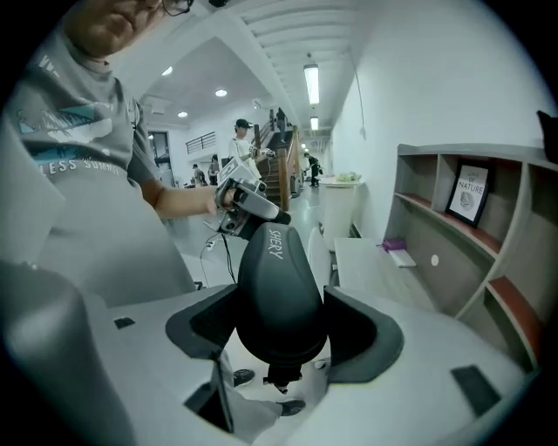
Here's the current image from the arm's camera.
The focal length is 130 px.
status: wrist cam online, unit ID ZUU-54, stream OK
> Need depth of the spot at <302, 110> from the camera. (Unit: m) Tell me briefly.
2.99 m, roughly.
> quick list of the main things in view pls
people, gripper, shelf, framed sign, staircase, ceiling lights
> Of the spot at <385, 138> and the spot near <280, 287>, which one is farther from the camera? Answer in a sentence.
The spot at <385, 138> is further away.
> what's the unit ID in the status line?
ZUU-54
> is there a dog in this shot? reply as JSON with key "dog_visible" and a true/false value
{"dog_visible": false}
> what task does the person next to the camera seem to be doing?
operating a hand-held gripper device
> Quick one: the spot at <341, 234> nearer the lens than the spot at <283, 104>?
yes
